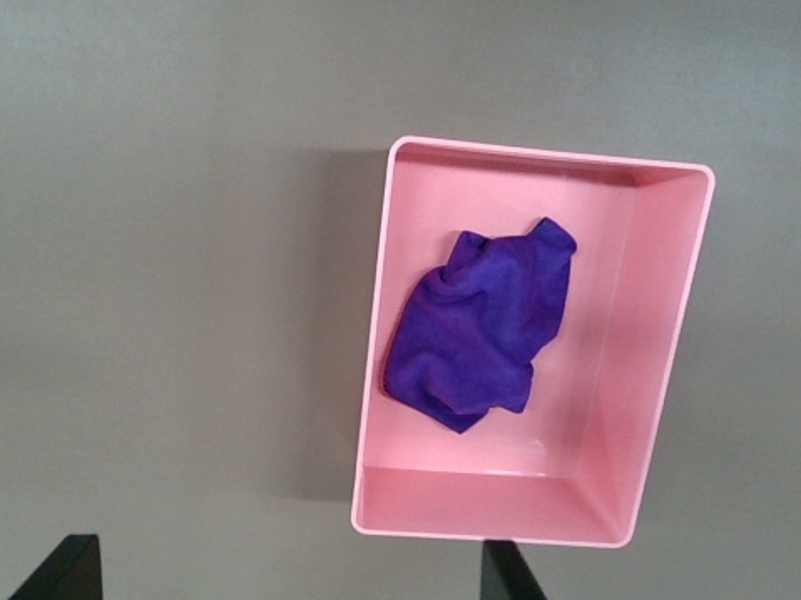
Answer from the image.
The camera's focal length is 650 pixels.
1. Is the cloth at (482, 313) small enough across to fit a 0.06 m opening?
no
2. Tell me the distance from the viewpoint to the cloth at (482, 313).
about 55.6 cm
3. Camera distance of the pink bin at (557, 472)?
about 63.4 cm
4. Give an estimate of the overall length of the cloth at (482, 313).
about 18.0 cm
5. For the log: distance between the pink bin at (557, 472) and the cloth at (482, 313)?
about 19.7 cm
